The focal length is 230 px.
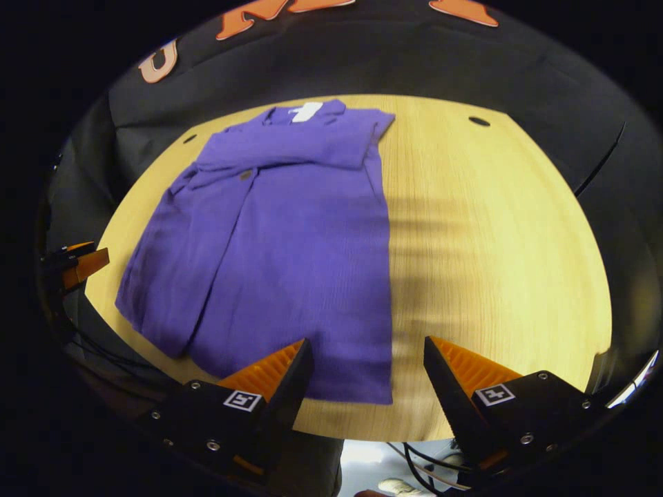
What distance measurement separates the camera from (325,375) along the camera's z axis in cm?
15.1

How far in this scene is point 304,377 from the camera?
11.9cm

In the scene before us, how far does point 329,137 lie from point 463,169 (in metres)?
0.214

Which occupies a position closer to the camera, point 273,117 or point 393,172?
point 393,172

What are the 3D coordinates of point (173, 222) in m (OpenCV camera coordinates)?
(-0.240, -0.045, 0.270)

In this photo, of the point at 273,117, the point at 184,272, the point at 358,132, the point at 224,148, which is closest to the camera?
the point at 184,272

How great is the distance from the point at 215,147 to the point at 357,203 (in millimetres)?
371

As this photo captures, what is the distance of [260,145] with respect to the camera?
330 mm

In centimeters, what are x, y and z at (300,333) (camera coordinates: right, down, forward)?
(-2.8, 8.0, 17.4)

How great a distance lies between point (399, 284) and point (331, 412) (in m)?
0.143

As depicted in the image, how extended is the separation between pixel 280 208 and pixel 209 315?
0.154 m

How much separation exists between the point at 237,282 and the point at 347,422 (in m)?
0.178

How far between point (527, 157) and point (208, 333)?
1.985ft

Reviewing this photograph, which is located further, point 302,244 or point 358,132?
point 358,132

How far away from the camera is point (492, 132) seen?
33.1 cm

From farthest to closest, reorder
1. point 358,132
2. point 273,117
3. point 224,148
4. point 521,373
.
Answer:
point 273,117 > point 224,148 > point 358,132 > point 521,373

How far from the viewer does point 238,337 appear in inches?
7.02

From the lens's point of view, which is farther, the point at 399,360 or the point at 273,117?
the point at 273,117

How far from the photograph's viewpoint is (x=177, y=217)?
275mm

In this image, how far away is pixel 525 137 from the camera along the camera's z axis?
0.321m

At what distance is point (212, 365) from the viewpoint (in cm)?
16.7

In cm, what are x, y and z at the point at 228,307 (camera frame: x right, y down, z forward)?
(-10.2, 6.3, 19.5)

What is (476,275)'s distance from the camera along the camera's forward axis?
178mm
